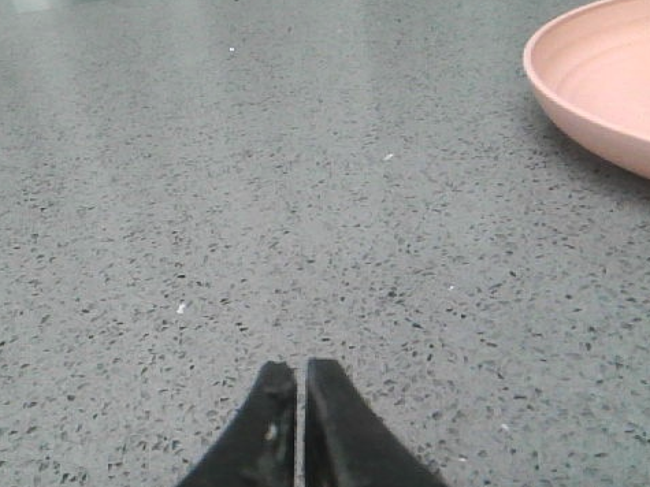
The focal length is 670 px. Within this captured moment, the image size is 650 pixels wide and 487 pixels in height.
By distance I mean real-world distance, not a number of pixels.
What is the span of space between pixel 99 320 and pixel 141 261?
34 mm

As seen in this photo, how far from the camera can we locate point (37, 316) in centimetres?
23.2

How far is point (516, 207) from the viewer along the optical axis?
255mm

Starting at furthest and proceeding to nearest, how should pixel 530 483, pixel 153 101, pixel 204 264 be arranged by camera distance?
pixel 153 101 → pixel 204 264 → pixel 530 483

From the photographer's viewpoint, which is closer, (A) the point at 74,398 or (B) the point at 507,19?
(A) the point at 74,398

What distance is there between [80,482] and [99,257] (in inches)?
4.19

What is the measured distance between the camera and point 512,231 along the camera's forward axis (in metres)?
0.244

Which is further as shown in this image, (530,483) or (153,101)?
(153,101)

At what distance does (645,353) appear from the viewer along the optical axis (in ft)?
0.623

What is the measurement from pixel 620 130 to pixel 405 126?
114 mm

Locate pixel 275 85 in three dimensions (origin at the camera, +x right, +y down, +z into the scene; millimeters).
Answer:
(-29, -92, 392)

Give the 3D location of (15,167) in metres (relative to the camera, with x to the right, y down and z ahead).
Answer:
(-0.156, -0.038, 0.337)

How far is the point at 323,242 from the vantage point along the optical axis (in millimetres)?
251

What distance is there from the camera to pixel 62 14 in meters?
0.597

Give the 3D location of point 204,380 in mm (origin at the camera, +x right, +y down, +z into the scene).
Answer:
(-36, 41, 198)

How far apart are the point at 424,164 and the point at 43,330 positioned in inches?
6.52

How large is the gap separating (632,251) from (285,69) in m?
0.251

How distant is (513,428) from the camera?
0.568ft

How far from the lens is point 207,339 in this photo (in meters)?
0.213

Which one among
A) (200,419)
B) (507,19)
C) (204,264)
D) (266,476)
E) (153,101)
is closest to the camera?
(266,476)

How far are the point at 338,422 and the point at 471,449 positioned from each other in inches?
3.61

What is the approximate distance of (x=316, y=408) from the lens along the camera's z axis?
0.094 m

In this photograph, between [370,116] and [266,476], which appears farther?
[370,116]
